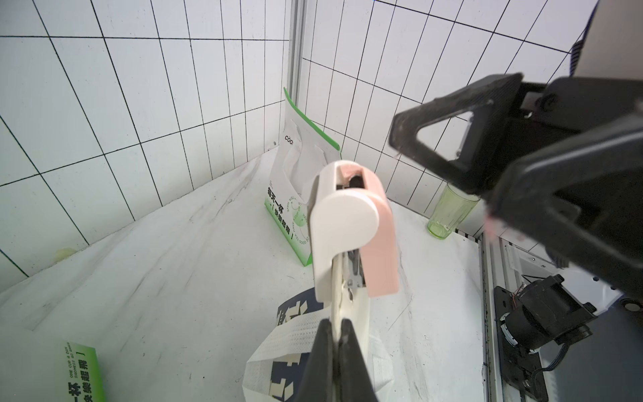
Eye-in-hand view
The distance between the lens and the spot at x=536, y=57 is 47.2 centimeters.
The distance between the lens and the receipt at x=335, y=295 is 9.1 centimeters.
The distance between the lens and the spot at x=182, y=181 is 53.7 centimeters.
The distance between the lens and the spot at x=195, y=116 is 50.3 centimeters.
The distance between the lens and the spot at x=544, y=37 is 45.4 centimeters.
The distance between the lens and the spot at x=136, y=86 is 38.6 centimeters.
